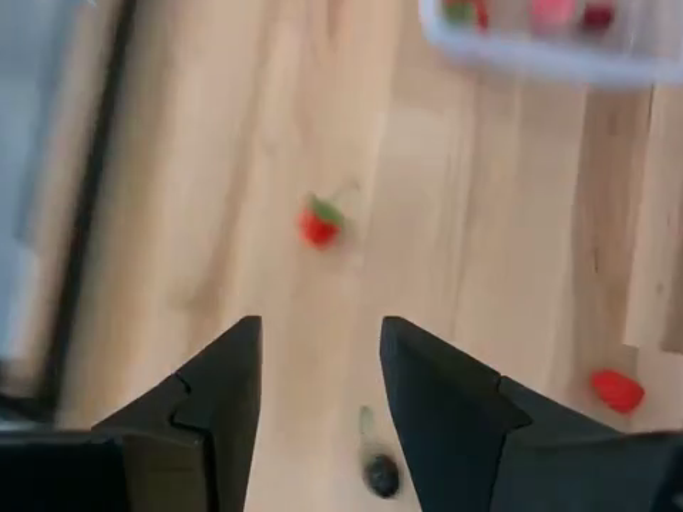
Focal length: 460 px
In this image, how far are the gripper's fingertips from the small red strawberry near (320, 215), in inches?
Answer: 8 inches.
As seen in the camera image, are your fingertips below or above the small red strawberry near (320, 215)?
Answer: Below.
